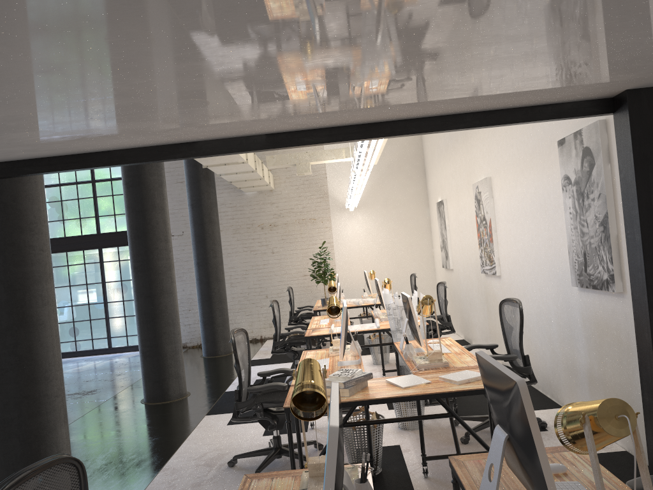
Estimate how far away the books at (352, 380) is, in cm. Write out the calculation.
Edges: (326, 380), (372, 376)
Physical size ≈ 29.5 cm
Size in the image = √((372 − 326)² + (380 − 376)²) = 46 px
Focal length ≈ 570 px
Depth = focal length × physical size / size in the image = 570 × 29.5 / 46 = 365.5 cm
